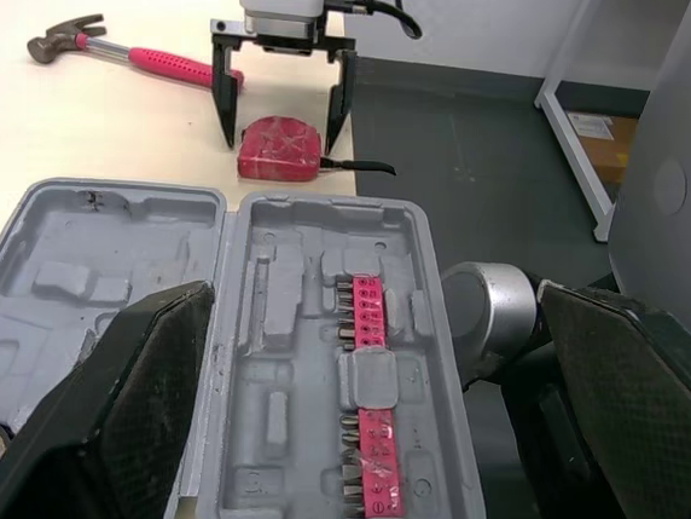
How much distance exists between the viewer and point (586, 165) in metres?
1.427

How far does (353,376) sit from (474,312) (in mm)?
150

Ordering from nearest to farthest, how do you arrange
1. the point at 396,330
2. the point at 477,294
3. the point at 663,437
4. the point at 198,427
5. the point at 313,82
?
the point at 663,437 → the point at 198,427 → the point at 396,330 → the point at 477,294 → the point at 313,82

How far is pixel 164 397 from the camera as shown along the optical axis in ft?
0.237

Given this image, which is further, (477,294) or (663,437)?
(477,294)

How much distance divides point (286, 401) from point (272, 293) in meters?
0.057

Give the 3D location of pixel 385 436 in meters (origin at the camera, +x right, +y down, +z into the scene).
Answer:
(0.018, 0.079, 0.215)

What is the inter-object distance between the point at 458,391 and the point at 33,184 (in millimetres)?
271

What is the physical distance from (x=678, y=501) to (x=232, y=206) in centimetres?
28.7

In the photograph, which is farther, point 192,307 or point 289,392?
point 289,392

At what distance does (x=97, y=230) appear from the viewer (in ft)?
0.933

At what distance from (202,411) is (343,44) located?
0.817 ft

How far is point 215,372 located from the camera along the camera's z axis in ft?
0.733

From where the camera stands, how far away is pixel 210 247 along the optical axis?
0.890 feet

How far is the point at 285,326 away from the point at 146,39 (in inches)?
13.52

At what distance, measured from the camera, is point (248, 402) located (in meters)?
0.225

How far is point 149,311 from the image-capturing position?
0.249 ft

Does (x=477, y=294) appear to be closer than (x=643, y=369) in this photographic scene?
No

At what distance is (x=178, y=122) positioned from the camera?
0.366 meters

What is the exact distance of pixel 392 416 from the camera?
0.222 m

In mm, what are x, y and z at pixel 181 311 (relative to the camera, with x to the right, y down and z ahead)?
(-28, 9, 81)

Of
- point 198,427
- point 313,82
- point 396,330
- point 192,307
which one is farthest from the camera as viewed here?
point 313,82

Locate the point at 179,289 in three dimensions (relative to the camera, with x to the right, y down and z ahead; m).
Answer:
(-0.032, 0.006, 0.091)
